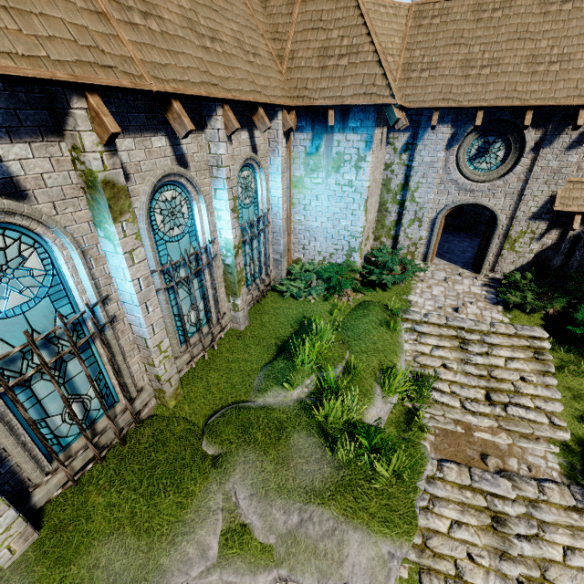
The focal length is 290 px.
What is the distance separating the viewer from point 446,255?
13.8 meters

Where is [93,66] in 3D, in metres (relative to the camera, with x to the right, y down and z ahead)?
(-2.54, -2.90, 3.74)

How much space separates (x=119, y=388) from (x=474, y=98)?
1277 centimetres

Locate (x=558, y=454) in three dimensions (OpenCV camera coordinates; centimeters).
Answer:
(713, 435, 780)

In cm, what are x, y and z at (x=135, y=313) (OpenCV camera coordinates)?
(-279, 38, 521)

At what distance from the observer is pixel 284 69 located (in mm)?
8906

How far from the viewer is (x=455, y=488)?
7.33 m

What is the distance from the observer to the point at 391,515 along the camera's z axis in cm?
452

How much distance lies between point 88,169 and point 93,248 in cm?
120

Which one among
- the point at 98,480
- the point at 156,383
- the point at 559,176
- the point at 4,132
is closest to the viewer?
the point at 4,132

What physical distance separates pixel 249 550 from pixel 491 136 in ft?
43.7

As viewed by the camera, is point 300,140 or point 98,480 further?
point 300,140

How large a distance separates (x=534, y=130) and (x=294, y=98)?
785cm

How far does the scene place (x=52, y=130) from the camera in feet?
12.5

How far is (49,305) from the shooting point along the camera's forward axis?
13.9 feet

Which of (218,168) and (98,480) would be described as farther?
(218,168)

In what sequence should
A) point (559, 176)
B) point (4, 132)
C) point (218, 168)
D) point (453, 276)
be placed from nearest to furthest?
point (4, 132) → point (218, 168) → point (559, 176) → point (453, 276)

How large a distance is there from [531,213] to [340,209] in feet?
22.5

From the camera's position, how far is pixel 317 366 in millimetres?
7238

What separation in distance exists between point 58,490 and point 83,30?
6.71 metres

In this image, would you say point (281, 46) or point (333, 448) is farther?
point (281, 46)

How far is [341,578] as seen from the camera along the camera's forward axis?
4.34 m

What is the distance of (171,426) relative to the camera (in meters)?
6.17
